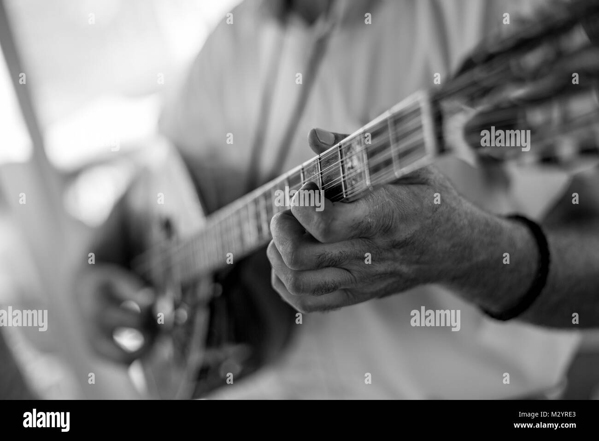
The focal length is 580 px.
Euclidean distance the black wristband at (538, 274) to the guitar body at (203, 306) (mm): 321
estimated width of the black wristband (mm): 9
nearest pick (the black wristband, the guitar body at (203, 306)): black wristband
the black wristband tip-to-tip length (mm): 71
